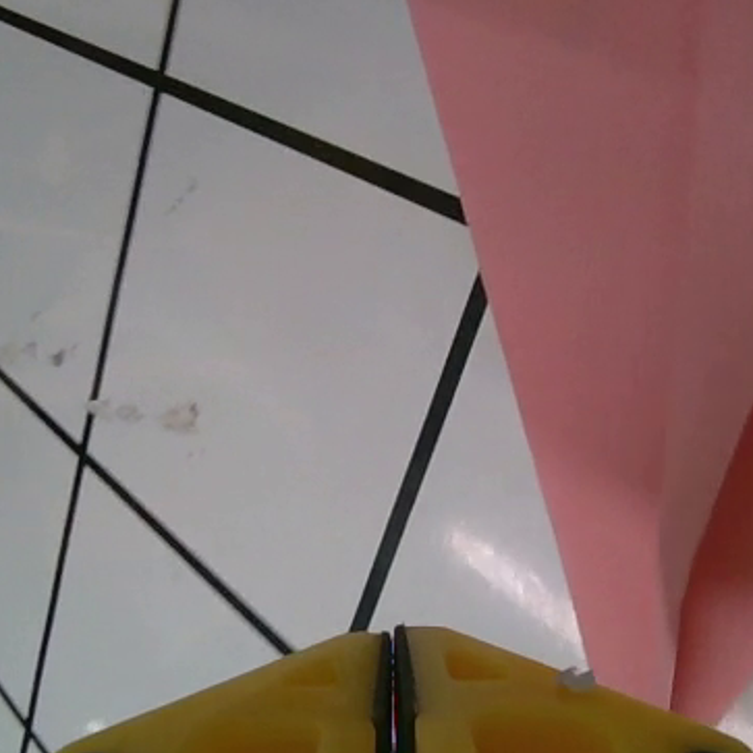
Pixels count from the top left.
Operator: Is the gap between the fingertips and the pink paper located at (x=660, y=44) smaller than 0.05 m?
Robot: No
